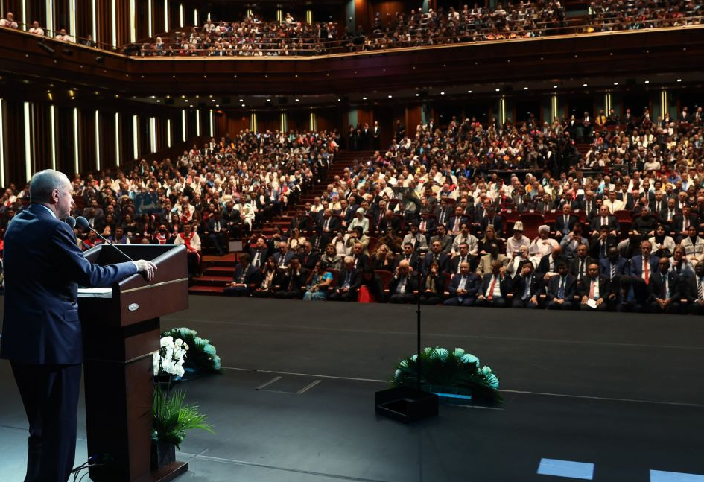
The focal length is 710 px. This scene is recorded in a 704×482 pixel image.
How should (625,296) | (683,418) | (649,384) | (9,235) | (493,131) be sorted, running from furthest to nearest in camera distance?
(493,131)
(625,296)
(649,384)
(683,418)
(9,235)

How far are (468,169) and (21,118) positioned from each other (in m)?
11.6

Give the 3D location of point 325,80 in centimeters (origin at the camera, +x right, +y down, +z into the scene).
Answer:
(-77, -460, 2009)

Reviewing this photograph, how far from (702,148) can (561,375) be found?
10480mm

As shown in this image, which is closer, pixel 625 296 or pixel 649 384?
pixel 649 384

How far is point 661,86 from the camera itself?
1921 centimetres

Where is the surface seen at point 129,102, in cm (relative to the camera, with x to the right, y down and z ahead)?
(-693, -431, 2179)

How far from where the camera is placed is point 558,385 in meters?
4.28

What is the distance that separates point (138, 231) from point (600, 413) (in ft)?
32.9

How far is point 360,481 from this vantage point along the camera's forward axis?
9.42 ft

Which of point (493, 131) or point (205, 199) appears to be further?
point (493, 131)

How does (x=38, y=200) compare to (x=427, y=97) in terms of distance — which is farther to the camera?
(x=427, y=97)

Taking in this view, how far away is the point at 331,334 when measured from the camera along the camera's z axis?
20.0 ft

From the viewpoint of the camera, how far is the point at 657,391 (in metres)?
4.12

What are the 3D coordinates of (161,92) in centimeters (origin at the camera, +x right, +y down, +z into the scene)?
(-542, -421, 1989)

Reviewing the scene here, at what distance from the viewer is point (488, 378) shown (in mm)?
3973

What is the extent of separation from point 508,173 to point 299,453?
11277mm

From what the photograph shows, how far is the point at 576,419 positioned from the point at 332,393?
1.38 meters

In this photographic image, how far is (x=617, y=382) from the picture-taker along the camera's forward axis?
4.32 metres

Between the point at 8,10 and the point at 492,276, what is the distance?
14.8m

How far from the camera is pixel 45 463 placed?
2.47 meters

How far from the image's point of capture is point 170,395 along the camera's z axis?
4117 millimetres

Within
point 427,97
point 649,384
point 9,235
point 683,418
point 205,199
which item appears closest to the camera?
point 9,235
